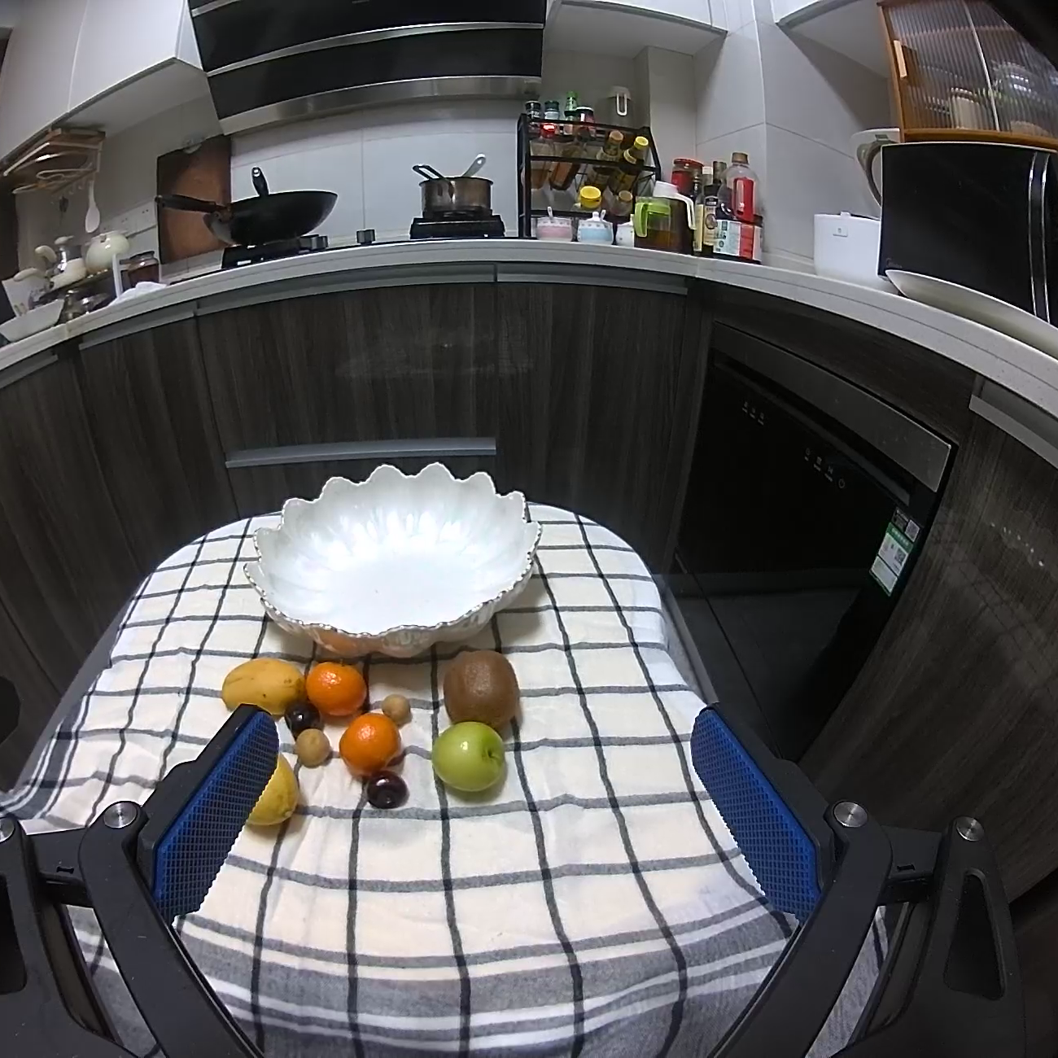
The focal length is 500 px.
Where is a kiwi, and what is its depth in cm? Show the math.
Position in the image: (483, 688)
Edges: (443, 689), (518, 689)
Apparent span = 518 - 443 = 75 px
Real span ≈ 5.5 cm
Depth = focal length × real span / apparent span = 500 × 5.5 / 75 = 36.7 cm
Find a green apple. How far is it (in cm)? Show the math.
Position in the image: (465, 754)
Edges: (431, 756), (503, 756)
Apparent span = 503 - 431 = 72 px
Real span ≈ 4.8 cm
Depth = focal length × real span / apparent span = 500 × 4.8 / 72 = 33.3 cm
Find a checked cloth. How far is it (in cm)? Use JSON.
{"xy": [573, 909], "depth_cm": 24.8}
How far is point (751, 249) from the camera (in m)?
0.738
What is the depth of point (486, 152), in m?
1.064
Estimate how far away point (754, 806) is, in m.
0.076
